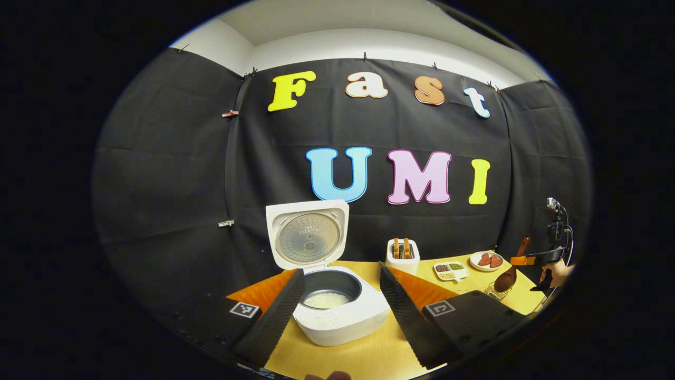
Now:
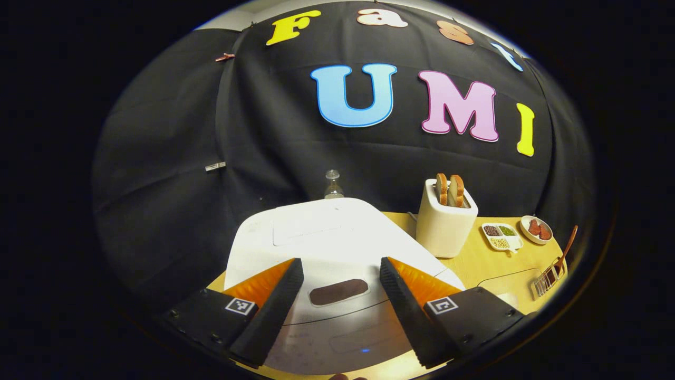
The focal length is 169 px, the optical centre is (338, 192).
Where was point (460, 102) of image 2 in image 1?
[419, 175]
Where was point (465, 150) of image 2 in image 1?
[421, 212]
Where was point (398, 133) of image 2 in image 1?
[370, 205]
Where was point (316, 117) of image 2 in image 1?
[310, 194]
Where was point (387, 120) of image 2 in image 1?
[362, 197]
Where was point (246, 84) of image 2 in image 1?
[252, 154]
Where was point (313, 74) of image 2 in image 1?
[308, 154]
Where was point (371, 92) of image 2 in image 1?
[351, 174]
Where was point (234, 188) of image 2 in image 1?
[242, 243]
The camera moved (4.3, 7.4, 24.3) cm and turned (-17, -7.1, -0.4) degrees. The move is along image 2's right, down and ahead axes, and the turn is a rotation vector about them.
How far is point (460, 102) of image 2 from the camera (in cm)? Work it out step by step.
Same point in image 1: (419, 175)
Lens distortion: too large to triangulate
Depth by eye ~ 41.3 cm
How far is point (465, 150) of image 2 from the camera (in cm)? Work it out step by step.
Same point in image 1: (421, 212)
Lens distortion: too large to triangulate
Depth by eye ~ 48.7 cm
